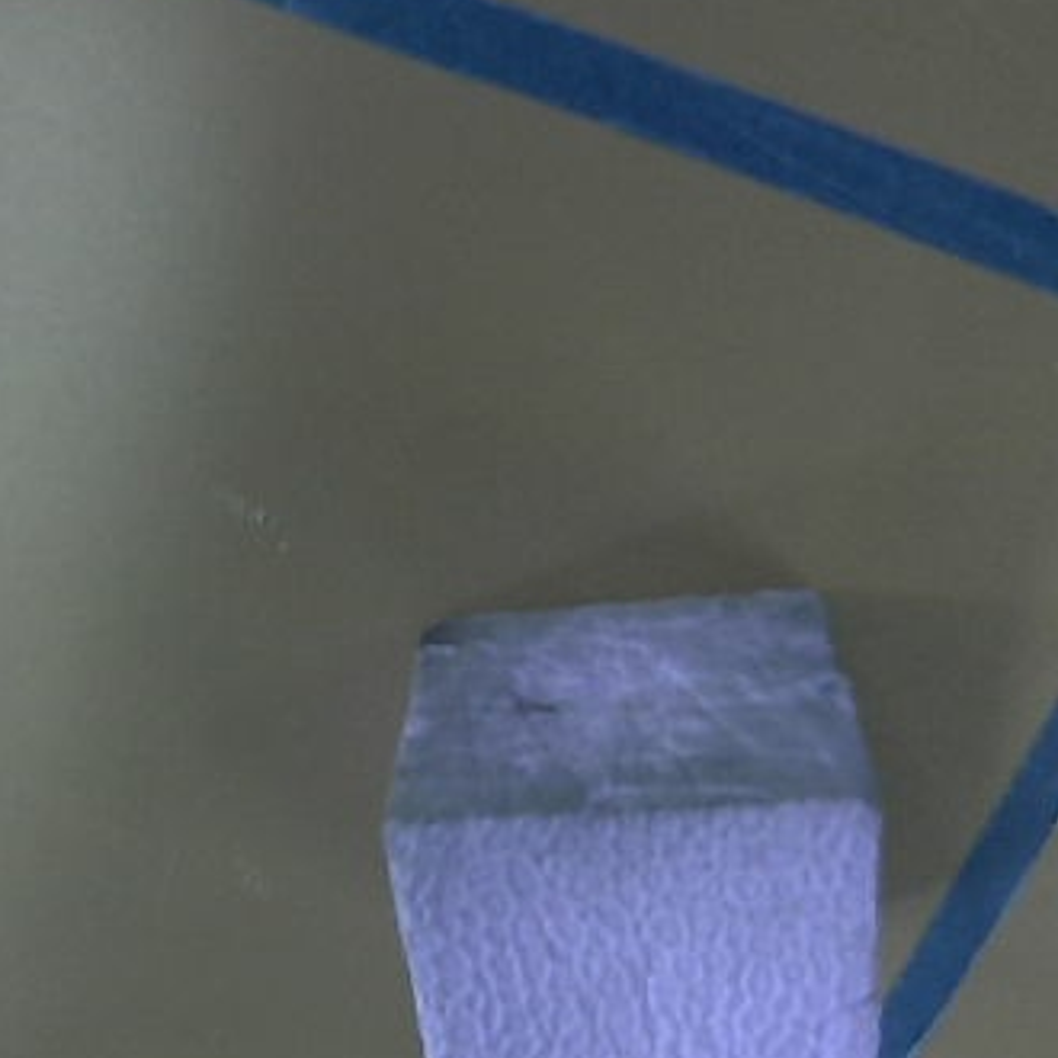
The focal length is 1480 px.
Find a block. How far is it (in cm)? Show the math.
Location: (633, 828)
Endpoints: (398, 916), (876, 894)
Apparent size = sqrt((876 - 398)^2 + (916 - 894)^2) = 479 px
Physical size ≈ 5.4 cm
Depth = focal length * physical size / apparent size = 1480 * 5.4 / 479 = 16.7 cm
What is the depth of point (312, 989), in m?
0.25
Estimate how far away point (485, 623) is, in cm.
22.4
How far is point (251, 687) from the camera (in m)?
0.23
